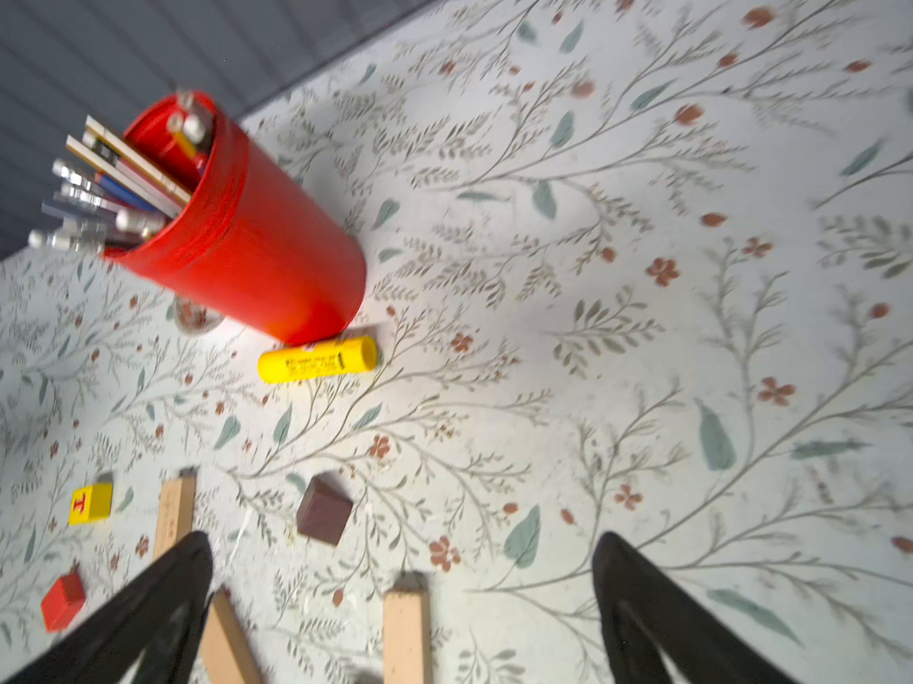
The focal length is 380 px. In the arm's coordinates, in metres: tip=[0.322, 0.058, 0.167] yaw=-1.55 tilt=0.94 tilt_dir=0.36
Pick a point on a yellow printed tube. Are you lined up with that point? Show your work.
Yellow printed tube: pixel (337, 357)
Going straight down, the gripper lands at: (509, 524)
Gap right in the image ≈ -0.108 m
Gap up in the image ≈ 0.103 m
Image right, in the arm's axes = (cos(yaw), sin(yaw)) = (cos(-1.55), sin(-1.55)) = (0.021, -1.000)
Image up, in the arm's axes = (-sin(yaw), cos(yaw)) = (1.000, 0.021)
Move = gap right · image right + gap up · image up = -0.108 · (0.021, -1.000) + 0.103 · (1.000, 0.021) = (0.101, 0.110) m
Target = tip + move = (0.322, 0.058) + (0.101, 0.110) = (0.423, 0.168) m
Length of the move = √(0.101² + 0.110²) = 0.149 m
Lined up (within 0.02 m)? 0.149 ≥ 0.02, so no
